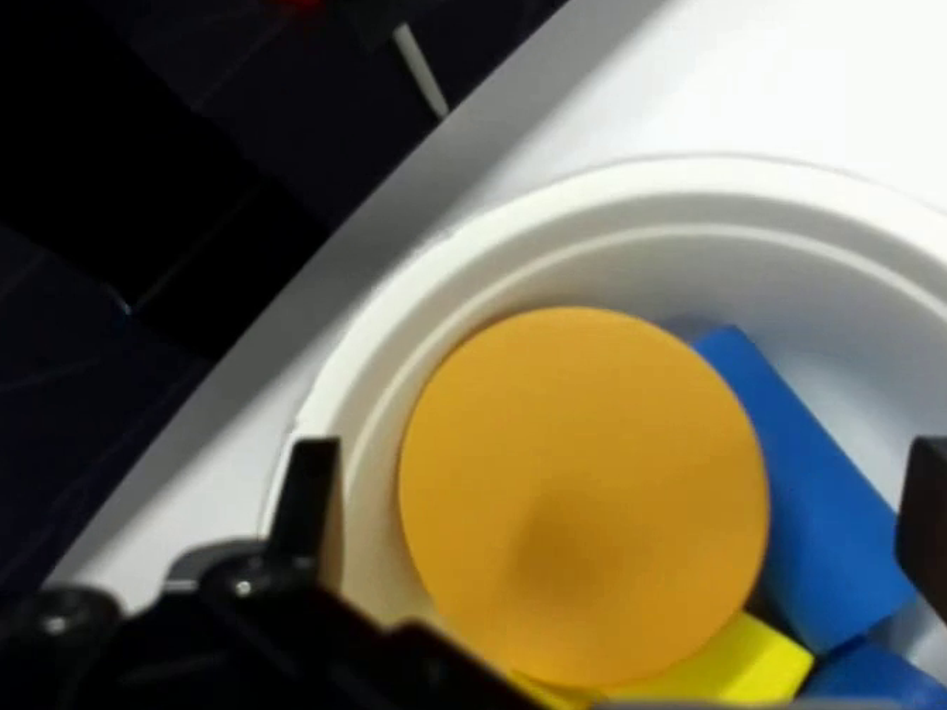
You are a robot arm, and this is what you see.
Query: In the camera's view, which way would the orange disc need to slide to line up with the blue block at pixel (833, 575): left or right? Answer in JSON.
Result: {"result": "right"}
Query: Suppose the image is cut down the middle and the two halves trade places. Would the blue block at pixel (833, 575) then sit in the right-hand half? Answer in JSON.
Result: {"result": "no"}
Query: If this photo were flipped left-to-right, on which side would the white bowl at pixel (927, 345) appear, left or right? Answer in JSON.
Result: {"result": "left"}
